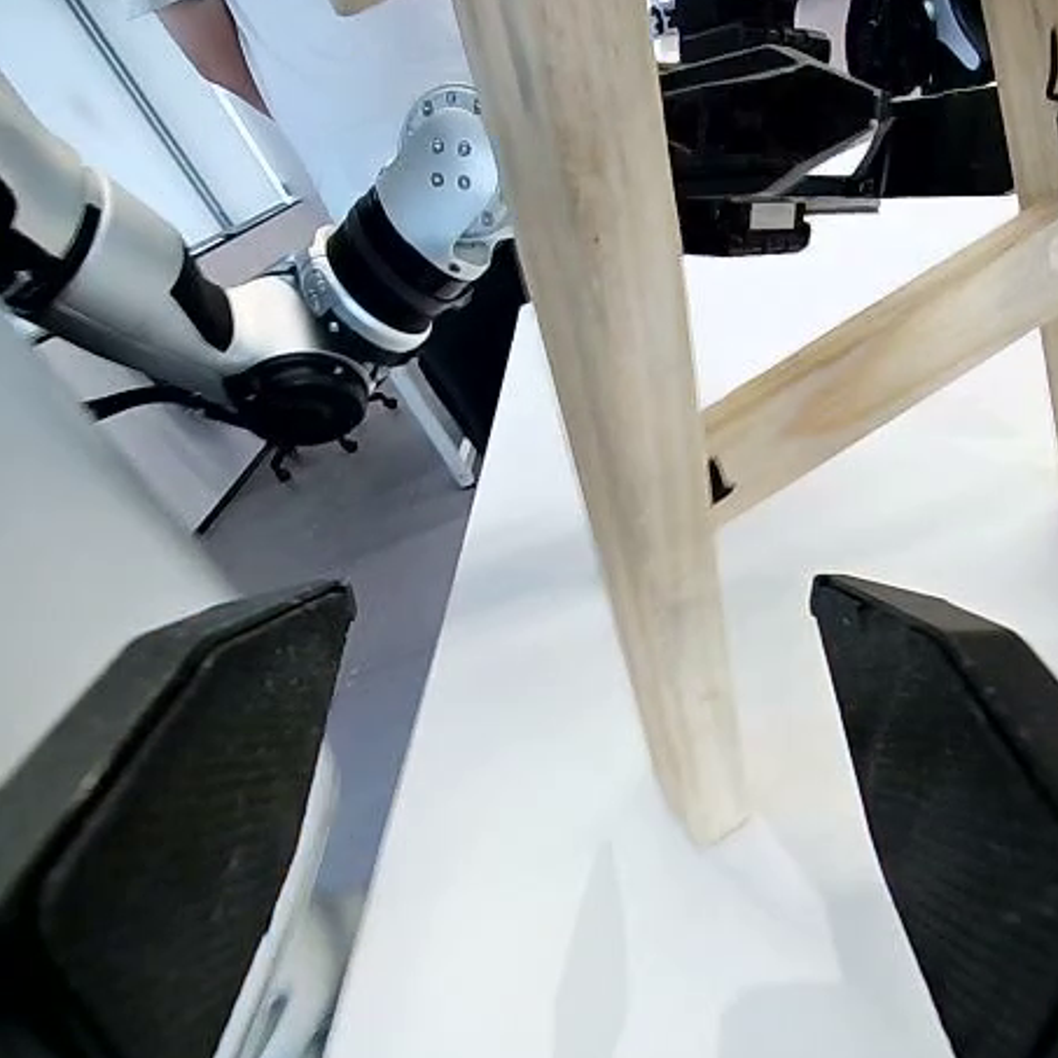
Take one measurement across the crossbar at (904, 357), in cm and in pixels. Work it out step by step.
Physical size ~ 3.0 cm
Endpoints: (873, 306), (928, 396)
Apparent size = sqrt((928 - 873)**2 + (396 - 306)**2) = 105 px
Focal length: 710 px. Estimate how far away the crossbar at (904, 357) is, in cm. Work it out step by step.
Depth = focal length * physical size / apparent size = 710 * 3.0 / 105 = 20.3 cm
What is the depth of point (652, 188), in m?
0.126
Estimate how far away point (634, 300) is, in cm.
13.4
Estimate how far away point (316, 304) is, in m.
0.359
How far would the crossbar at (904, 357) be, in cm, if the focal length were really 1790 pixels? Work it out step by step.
Depth = focal length * physical size / apparent size = 1790 * 3.0 / 105 = 51.1 cm
